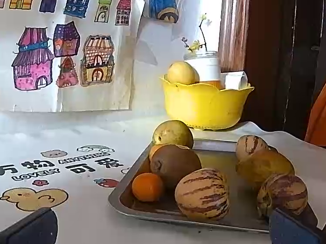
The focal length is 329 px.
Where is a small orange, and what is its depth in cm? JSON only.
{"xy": [147, 187], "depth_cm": 33.7}
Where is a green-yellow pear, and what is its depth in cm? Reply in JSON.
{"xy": [172, 134], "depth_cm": 49.0}
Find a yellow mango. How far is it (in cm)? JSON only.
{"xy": [264, 166], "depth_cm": 36.1}
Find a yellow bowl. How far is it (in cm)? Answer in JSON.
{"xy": [206, 104], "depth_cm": 65.5}
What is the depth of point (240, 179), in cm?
42.6
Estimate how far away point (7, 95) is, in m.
0.513
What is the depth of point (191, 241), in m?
0.269
